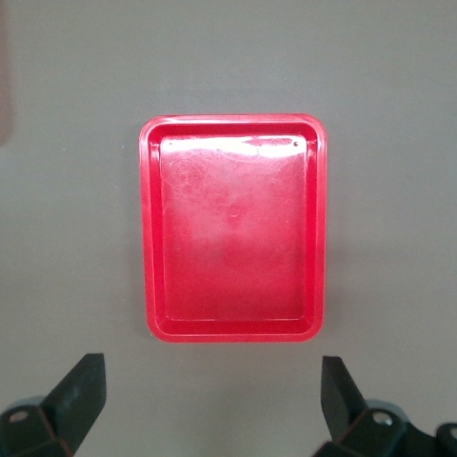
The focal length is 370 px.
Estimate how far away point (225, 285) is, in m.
0.571
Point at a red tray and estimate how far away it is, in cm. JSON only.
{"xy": [151, 238], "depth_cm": 53.5}
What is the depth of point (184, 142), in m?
0.544
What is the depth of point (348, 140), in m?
0.543
